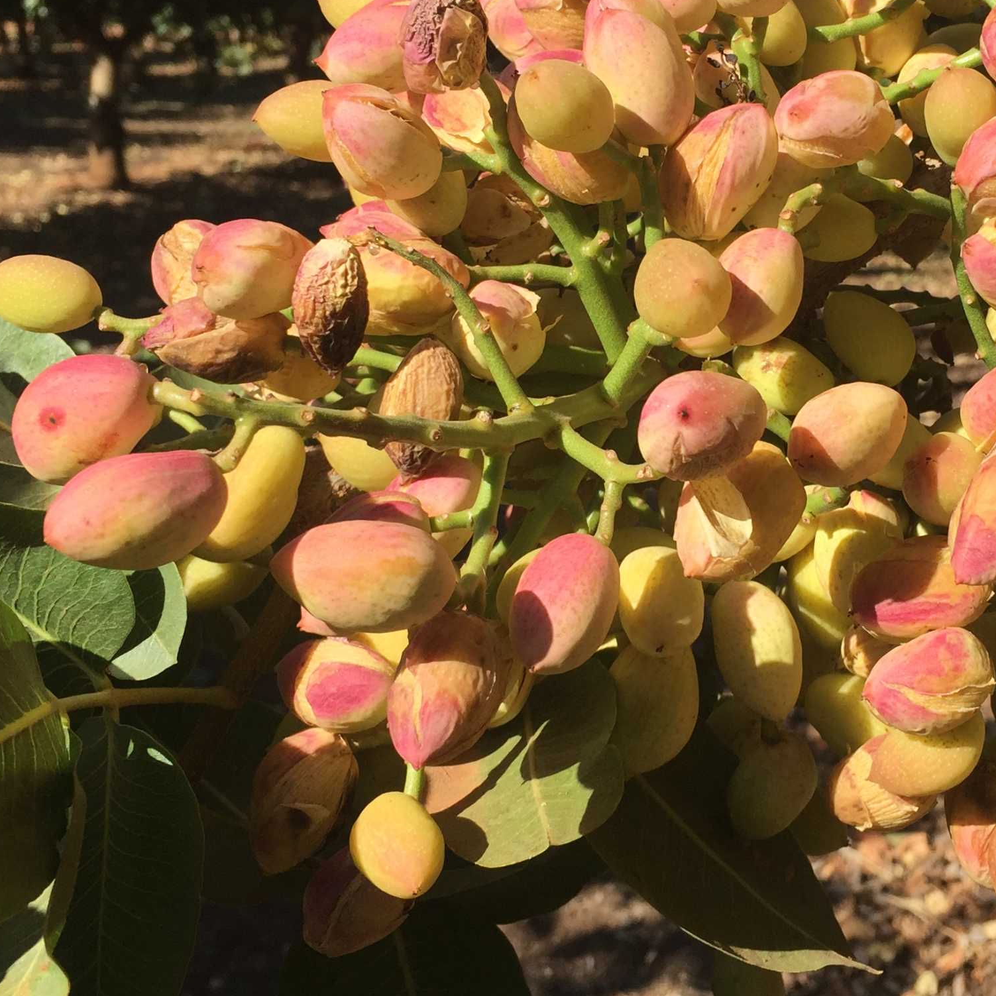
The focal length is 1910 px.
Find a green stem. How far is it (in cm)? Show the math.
Location: (395, 425)
Endpoints: (157, 401), (614, 413)
Size in the image = sqrt((614 - 157)^2 + (413 - 401)^2) = 457 px
Actual size: about 6.1 cm
Depth = focal length * actual size / size in the image = 1910 * 6.1 / 457 = 25.5 cm
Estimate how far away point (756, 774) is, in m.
0.30
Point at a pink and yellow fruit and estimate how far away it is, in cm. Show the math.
Location: (366, 576)
Endpoints: (272, 566), (457, 582)
Size in the image = sqrt((457 - 272)^2 + (582 - 566)^2) = 186 px
Actual size: about 2.3 cm
Depth = focal length * actual size / size in the image = 1910 * 2.3 / 186 = 23.6 cm
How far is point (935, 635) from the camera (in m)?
0.27
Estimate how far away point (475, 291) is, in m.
0.28
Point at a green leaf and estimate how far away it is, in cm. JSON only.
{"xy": [127, 908], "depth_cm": 27.9}
